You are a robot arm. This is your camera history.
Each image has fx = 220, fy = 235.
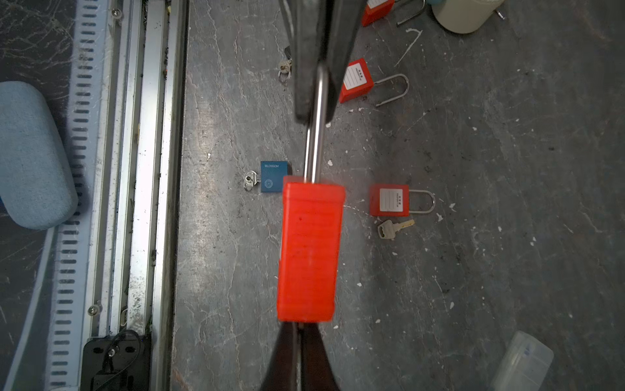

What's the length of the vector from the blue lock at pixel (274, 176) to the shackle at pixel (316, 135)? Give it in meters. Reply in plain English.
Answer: It's about 0.205 metres.
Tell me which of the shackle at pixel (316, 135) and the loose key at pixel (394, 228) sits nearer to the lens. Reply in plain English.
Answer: That's the shackle.
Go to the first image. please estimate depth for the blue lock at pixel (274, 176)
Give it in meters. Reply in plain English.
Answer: The blue lock at pixel (274, 176) sits about 0.278 metres away.
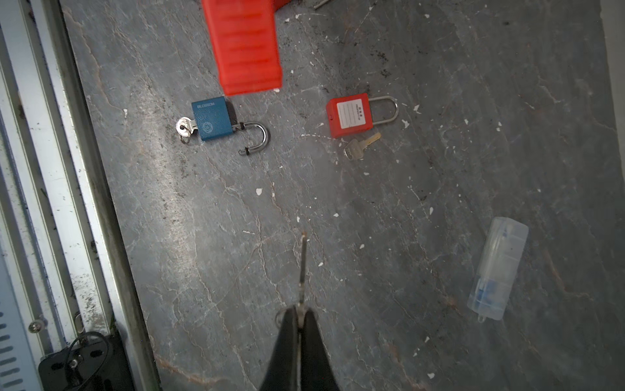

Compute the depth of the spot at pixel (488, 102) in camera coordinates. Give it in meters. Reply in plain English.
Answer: I'd estimate 0.302 metres.
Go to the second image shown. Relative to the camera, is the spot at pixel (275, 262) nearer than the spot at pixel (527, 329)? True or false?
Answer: True.
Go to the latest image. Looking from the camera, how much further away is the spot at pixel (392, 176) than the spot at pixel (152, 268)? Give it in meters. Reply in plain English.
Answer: 0.042 metres farther.
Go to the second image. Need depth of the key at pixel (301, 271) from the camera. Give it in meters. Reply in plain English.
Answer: Roughly 0.264 metres from the viewpoint.
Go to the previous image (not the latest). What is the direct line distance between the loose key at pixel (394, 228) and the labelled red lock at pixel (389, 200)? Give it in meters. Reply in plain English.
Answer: Looks like 0.041 metres.
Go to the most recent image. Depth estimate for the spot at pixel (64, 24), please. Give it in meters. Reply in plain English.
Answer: 0.224 metres from the camera.
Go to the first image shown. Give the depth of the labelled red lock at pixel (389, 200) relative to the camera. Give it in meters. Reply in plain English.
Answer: I'd estimate 0.281 metres.
